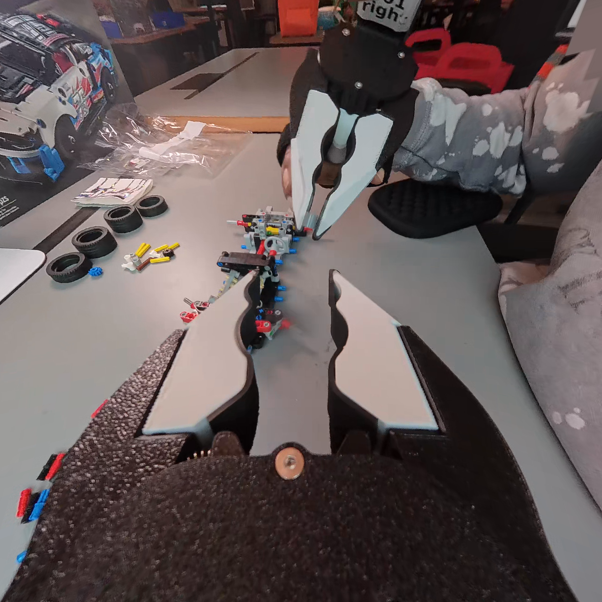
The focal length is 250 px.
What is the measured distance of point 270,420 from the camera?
0.660 feet

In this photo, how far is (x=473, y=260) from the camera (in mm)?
307

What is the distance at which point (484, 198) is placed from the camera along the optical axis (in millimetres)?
354

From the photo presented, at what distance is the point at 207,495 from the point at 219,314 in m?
0.064

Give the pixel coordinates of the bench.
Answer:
[374, 293]

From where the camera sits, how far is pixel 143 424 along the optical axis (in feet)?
0.205

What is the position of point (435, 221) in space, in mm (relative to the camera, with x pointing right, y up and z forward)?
(177, 104, 330)

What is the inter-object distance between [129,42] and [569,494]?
3.567 m

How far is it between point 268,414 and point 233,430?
14.5 cm

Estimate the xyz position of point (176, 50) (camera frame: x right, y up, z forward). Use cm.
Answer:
(-141.4, 284.1, 286.6)

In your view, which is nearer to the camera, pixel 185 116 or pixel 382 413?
pixel 382 413

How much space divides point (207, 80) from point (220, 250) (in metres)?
0.875

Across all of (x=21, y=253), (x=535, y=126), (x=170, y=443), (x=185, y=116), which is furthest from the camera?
(x=185, y=116)

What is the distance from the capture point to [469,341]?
238mm

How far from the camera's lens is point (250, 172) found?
0.480 metres

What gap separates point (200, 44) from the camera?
126.45 inches

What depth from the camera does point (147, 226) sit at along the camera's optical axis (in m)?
0.378

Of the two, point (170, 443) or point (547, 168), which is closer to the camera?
point (170, 443)
